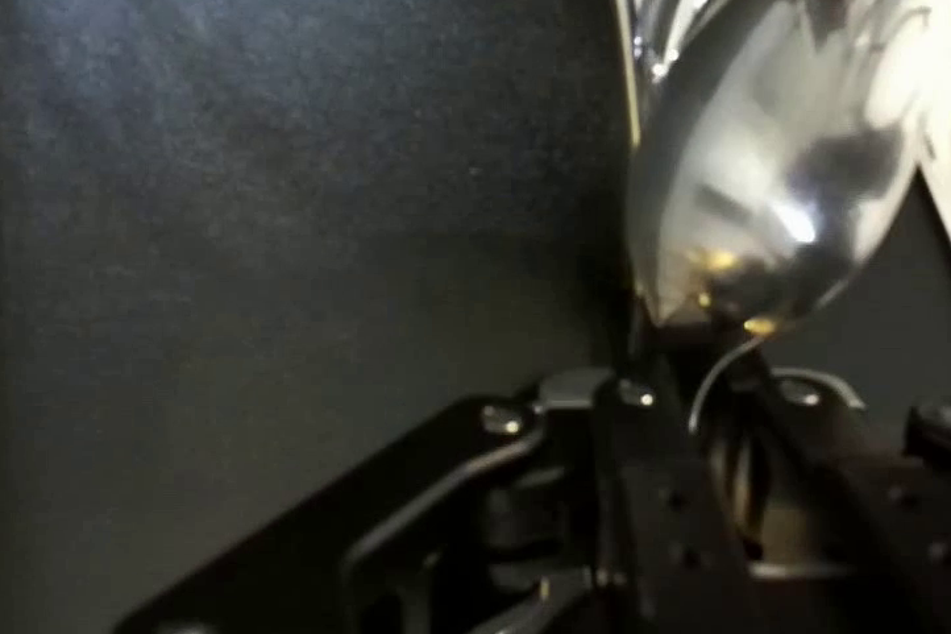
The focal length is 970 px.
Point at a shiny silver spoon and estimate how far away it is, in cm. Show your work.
Position in the image: (773, 161)
Edge pixels: (677, 59), (917, 154)
Span in the image = √((917 − 677)² + (154 − 59)²) = 258 px
True span ≈ 3.9 cm
Depth = focal length × true span / span in the image = 970 × 3.9 / 258 = 14.7 cm
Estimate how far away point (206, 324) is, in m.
0.18
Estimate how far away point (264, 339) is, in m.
0.18
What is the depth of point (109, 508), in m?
0.19
